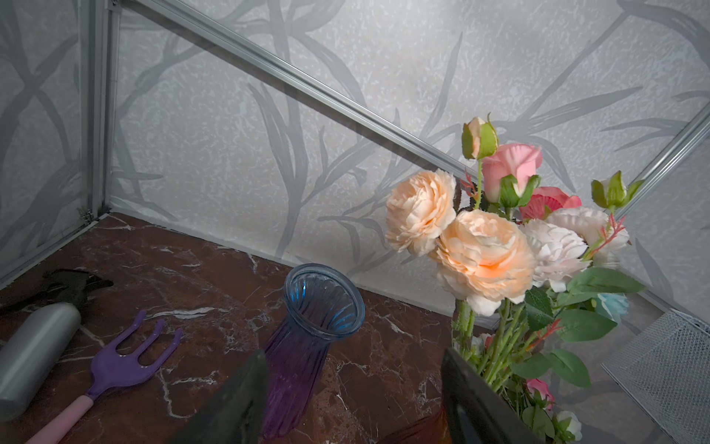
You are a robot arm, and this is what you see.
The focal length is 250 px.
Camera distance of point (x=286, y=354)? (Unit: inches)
The camera is 11.6 in from point (x=286, y=354).
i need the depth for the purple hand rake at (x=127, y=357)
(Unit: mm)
The purple hand rake at (x=127, y=357) sits about 336 mm away.
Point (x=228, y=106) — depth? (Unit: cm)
It's roughly 49.3 cm from the lens.
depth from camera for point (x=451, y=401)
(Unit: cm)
That's 8.4 cm.
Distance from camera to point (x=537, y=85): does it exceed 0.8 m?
Nope.
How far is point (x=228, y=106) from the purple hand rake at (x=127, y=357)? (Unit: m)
Somewhere around 0.420 m.
